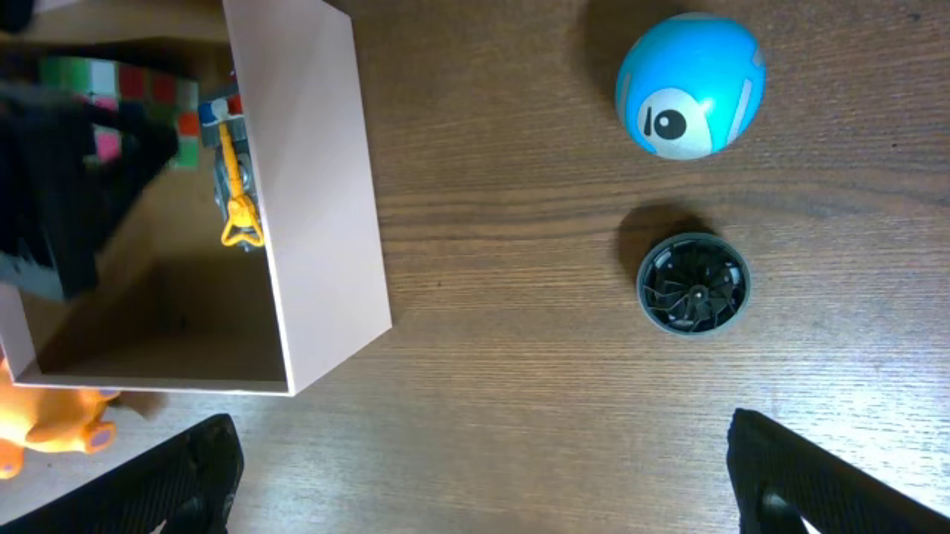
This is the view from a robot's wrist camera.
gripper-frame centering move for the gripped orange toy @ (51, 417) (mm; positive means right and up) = [-300, -169]
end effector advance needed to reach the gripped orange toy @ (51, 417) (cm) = 19.0
